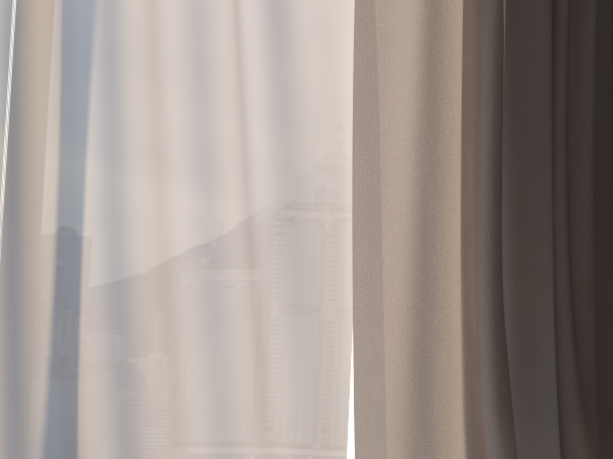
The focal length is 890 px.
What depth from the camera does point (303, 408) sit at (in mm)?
1845

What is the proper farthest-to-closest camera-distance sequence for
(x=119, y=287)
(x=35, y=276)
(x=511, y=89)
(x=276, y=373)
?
(x=511, y=89), (x=276, y=373), (x=119, y=287), (x=35, y=276)

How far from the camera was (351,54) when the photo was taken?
186cm

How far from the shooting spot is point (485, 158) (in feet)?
6.06

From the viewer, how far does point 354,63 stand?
1.83 m

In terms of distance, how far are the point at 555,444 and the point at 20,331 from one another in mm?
1118

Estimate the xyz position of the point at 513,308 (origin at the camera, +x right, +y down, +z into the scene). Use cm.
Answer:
(46, 17, 193)

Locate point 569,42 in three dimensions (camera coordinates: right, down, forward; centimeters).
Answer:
(62, -44, 204)

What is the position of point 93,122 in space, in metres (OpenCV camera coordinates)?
(-0.39, -0.20, 1.68)

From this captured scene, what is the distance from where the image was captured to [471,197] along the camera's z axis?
191 centimetres

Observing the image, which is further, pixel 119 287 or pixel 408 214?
pixel 408 214

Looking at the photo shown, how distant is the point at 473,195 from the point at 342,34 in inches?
17.4

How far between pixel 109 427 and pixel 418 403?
0.62m

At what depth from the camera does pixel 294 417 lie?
1.85 metres

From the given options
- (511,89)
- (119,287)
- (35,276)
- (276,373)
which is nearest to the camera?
(35,276)

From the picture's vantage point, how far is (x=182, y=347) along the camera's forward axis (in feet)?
5.69

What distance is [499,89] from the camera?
1853 millimetres

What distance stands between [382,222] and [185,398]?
1.74ft

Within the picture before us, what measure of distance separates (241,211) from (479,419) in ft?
2.25

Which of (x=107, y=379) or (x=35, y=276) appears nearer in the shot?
(x=35, y=276)

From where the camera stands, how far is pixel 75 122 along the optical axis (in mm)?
1666

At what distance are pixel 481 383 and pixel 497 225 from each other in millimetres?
329

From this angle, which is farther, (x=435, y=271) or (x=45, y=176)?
(x=435, y=271)
